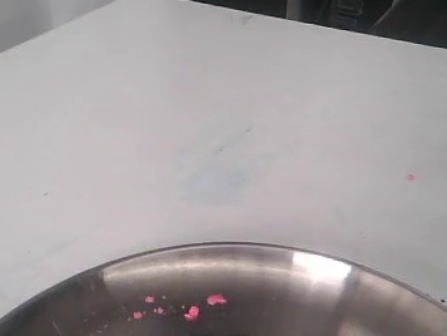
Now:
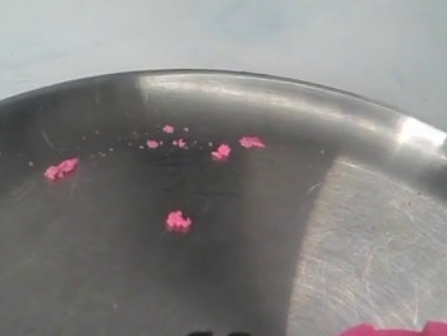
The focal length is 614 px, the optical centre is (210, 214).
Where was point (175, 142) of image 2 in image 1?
[155, 310]
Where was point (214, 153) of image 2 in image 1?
[186, 315]
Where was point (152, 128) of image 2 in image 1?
[136, 301]
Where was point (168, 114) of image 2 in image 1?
[147, 288]
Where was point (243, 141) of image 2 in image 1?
[209, 299]
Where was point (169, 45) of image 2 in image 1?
[150, 219]
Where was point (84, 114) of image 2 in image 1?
[83, 302]
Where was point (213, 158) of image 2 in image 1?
[185, 319]
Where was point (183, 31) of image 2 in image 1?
[161, 203]
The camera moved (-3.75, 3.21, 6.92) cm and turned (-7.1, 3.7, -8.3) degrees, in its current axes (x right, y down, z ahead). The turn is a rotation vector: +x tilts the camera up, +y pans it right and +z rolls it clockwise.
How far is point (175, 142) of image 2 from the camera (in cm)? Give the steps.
Match in image 1: (155, 310)
Lens distortion: small
Corrected for the turn = (155, 310) rotated by (7.1, -3.7, 8.3) degrees = (108, 222)
Disparity in y = 222 − 142 = 80 px
Pixels from centre = 222 − 214 = 8 px
Depth = (focal length × move down − pixels from centre × move ahead) ÷ disparity = (614 × 3.21 − 8 × 6.92) ÷ 80 = (1970.94 − 55.36) ÷ 80 = 1915.58 ÷ 80 = 23.9 cm
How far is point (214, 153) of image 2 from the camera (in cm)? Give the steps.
Match in image 1: (186, 315)
Lens distortion: small
Corrected for the turn = (186, 315) rotated by (7.1, -3.7, 8.3) degrees = (138, 231)
Disparity in y = 231 − 153 = 78 px
Pixels from centre = 231 − 214 = 17 px
Depth = (focal length × move down − pixels from centre × move ahead) ÷ disparity = (614 × 3.21 − 17 × 6.92) ÷ 78 = (1970.94 − 117.64) ÷ 78 = 1853.3 ÷ 78 = 23.8 cm
